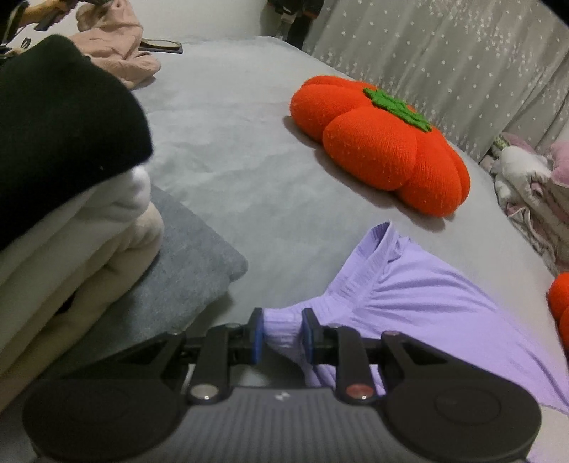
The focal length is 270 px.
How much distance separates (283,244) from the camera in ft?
0.806

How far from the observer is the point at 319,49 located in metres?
1.886

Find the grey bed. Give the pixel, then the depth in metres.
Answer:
(249, 185), 0.282 metres

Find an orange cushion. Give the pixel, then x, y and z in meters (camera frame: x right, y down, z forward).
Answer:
(381,146), at (0.130, -0.137, 0.318)

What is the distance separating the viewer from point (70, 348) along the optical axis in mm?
91

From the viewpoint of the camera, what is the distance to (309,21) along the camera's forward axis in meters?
1.741

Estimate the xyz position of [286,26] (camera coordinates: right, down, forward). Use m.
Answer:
(0.028, -2.074, 1.816)

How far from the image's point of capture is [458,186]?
1.131 ft

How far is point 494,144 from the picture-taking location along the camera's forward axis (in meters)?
1.516

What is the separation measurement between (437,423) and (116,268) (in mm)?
131

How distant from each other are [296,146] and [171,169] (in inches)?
7.74

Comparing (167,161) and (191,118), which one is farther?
(191,118)

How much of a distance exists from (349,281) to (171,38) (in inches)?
45.61

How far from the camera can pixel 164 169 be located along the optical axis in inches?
9.85

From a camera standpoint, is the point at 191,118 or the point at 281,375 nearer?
the point at 281,375

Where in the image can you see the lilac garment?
(420, 295)

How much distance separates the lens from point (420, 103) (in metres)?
1.731

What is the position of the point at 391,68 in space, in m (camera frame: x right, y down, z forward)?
(0.903, -1.505, 1.697)

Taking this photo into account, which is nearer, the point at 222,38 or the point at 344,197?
the point at 344,197

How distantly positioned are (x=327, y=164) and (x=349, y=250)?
16.1 cm
